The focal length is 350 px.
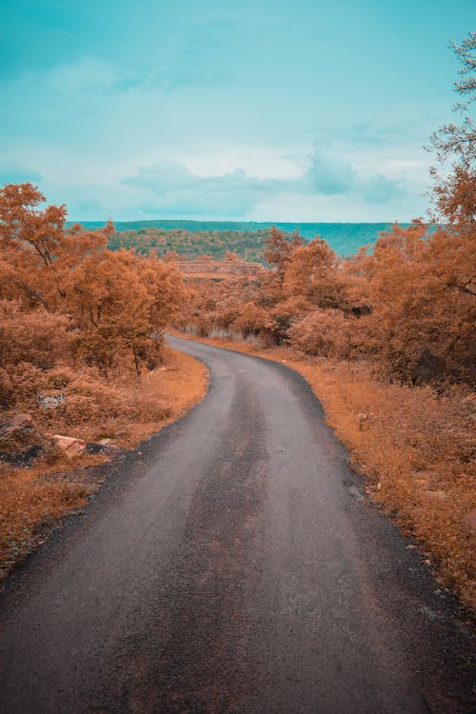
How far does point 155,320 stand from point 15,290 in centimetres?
958

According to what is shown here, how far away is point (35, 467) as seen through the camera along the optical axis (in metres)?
8.98

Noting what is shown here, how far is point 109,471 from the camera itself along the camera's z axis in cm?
920

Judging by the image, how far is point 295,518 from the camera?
7246 mm

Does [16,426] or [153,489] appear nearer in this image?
[153,489]

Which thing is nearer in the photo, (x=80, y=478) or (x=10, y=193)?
(x=80, y=478)

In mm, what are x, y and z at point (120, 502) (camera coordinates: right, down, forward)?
(-2640, 3260, 7770)

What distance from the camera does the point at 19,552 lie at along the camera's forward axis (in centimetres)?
586

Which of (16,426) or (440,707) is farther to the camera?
(16,426)

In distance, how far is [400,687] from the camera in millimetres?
3854

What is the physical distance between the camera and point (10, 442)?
32.2 ft

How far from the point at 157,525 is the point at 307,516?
3.10m

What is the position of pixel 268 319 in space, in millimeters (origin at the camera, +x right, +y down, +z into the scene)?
(3127, -3801, 34969)

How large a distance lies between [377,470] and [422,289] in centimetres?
954

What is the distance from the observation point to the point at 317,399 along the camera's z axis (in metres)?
16.8

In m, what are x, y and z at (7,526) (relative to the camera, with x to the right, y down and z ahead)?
(-4.23, 3.12, 6.34)

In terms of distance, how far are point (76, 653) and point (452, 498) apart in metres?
7.03

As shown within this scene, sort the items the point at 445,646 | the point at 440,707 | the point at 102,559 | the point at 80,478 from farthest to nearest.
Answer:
the point at 80,478
the point at 102,559
the point at 445,646
the point at 440,707

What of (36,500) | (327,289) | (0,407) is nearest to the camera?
(36,500)

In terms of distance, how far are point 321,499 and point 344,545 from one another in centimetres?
160

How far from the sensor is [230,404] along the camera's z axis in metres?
16.3

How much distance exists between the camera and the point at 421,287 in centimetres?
1491

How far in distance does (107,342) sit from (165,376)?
16.8ft
